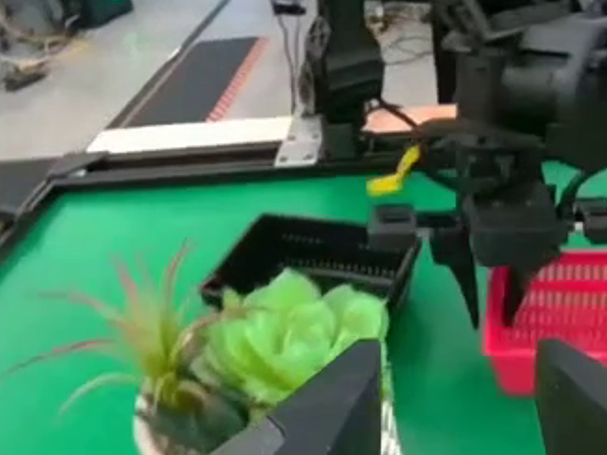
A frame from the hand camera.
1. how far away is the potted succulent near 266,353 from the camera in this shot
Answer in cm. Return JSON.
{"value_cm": 29.2}
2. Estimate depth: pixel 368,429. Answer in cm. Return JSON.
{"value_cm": 8.7}
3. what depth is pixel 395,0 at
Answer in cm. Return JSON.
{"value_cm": 95.0}
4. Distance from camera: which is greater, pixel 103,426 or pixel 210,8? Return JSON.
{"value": "pixel 210,8"}
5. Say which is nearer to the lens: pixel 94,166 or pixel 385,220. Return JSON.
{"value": "pixel 385,220"}
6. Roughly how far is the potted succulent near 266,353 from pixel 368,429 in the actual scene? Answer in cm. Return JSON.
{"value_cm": 20.9}
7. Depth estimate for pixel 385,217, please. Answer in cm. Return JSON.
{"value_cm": 41.1}
